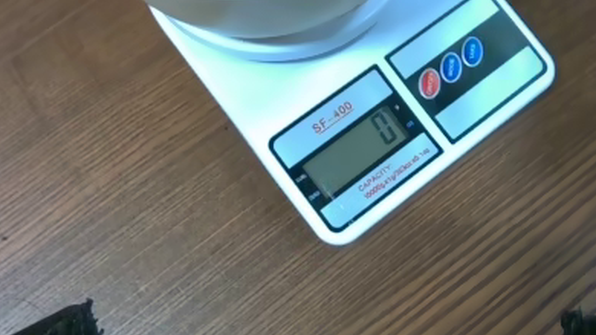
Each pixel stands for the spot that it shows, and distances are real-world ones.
distance from the spot at (101, 217) to the spot at (19, 305) is roughly 0.056 m
Seen from the camera, the spot at (462, 207) lies at a depth of 0.250 m.
From the look of it, the spot at (237, 190) is 0.261 m from the camera.
The direct distance between the spot at (341, 311) and the spot at (237, 190) works out to 0.080 m.
The depth of the spot at (19, 305) is 0.255 m.
The distance between the lens and the spot at (544, 277) is 0.240 m.
